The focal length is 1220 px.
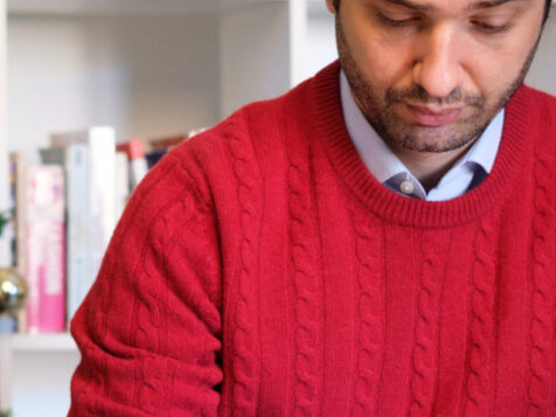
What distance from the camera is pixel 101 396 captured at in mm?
1003

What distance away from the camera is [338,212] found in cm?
114

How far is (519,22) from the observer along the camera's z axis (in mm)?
1067

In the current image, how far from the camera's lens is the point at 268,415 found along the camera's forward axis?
1.09 meters

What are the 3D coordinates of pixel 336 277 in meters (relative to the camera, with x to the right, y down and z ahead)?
(0.05, 0.06, 1.12)

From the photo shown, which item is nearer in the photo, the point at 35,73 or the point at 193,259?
the point at 193,259

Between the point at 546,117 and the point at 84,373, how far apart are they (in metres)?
0.53

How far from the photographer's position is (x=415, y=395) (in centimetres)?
112

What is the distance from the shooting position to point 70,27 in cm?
207

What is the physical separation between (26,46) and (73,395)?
1.13 m

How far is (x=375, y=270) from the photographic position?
3.72 feet

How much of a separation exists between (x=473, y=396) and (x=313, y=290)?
18 cm

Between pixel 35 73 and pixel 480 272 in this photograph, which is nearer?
pixel 480 272

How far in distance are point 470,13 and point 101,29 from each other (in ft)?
3.79

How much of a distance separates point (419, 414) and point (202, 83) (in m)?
1.12

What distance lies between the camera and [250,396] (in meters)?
1.08

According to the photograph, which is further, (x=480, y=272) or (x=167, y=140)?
(x=167, y=140)

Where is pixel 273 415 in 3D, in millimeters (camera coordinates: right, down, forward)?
(-4, 186, 1093)

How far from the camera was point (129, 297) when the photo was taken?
106 centimetres

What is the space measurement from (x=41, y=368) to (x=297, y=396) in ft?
3.55

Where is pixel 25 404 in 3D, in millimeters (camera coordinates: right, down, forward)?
(-435, 337, 2069)
